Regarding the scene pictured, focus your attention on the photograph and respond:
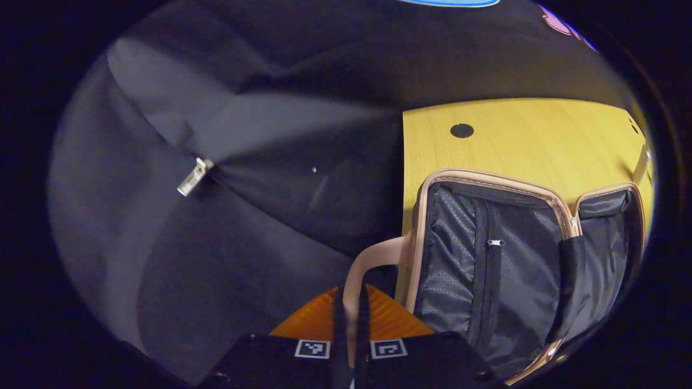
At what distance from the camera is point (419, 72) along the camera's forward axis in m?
0.344

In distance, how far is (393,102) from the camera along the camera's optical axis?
0.444m

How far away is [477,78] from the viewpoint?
12.38 inches

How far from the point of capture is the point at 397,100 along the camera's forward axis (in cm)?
43.6

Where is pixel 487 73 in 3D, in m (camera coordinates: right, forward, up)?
(0.312, 0.291, 0.308)

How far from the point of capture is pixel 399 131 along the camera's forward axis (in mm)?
511

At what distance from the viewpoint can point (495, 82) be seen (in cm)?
30.6

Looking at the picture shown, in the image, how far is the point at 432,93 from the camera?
0.393 meters

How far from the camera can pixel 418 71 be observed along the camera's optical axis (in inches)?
13.51

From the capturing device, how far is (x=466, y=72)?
309 millimetres
